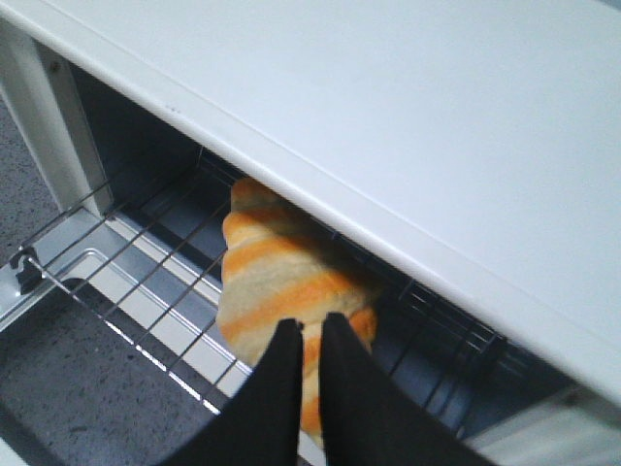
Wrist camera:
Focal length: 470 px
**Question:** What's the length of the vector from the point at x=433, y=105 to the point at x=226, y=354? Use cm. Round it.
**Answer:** Best guess: 18 centimetres.

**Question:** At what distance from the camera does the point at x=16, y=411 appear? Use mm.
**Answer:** Around 281 millimetres.

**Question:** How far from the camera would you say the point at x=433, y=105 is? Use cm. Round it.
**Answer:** I'd estimate 18 centimetres.

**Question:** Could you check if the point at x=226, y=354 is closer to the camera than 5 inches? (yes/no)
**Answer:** no

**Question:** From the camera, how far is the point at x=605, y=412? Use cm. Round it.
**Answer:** 16 centimetres.

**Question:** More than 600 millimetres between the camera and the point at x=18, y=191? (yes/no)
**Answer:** no

